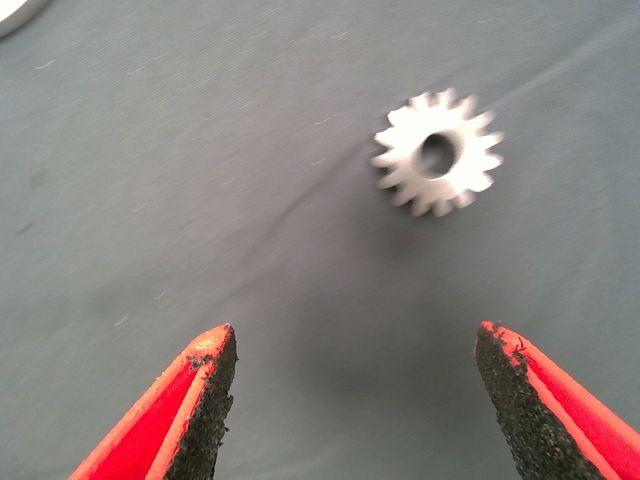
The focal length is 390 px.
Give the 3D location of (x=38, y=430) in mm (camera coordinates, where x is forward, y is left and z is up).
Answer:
(182, 137, -88)

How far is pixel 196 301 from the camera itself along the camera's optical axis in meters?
0.167

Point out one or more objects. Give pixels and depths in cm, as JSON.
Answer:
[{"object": "small grey toothed steel gear", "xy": [437, 153], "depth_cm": 14.3}]

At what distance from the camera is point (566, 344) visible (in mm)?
172

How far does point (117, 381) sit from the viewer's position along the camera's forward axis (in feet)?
0.577

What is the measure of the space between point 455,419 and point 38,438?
0.200 m

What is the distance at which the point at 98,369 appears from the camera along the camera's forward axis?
174 millimetres

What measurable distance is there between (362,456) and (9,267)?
0.180 m

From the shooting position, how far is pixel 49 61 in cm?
14.2

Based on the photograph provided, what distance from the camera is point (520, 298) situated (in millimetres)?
167

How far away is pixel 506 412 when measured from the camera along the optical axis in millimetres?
84

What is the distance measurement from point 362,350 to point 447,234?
0.206 feet

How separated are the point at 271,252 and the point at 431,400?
0.332 feet

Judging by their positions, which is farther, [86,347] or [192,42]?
[86,347]

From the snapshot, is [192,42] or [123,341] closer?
[192,42]

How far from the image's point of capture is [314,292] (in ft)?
0.544

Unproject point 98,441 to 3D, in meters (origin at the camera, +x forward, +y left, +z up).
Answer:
(0.183, 0.108, -0.093)
